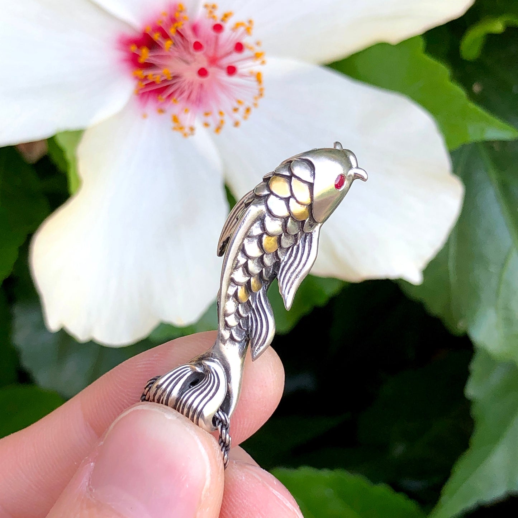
Q: how wide would u say the pink flower center at pixel (196,69) is
In cm, please. Use a full sentence.
A: Side to side, the width of the pink flower center at pixel (196,69) is about 3 cm.
Q: Actual length of the silver fish pendant at pixel (250,274), please. In cm, please. Use a full sentence.
A: Along its longest axis, the silver fish pendant at pixel (250,274) measures 5 cm.
Q: Depth estimate for the pink flower center at pixel (196,69), please. In cm, please. Use a full sentence.
A: The distance between the camera and the pink flower center at pixel (196,69) comes out to 16 cm.
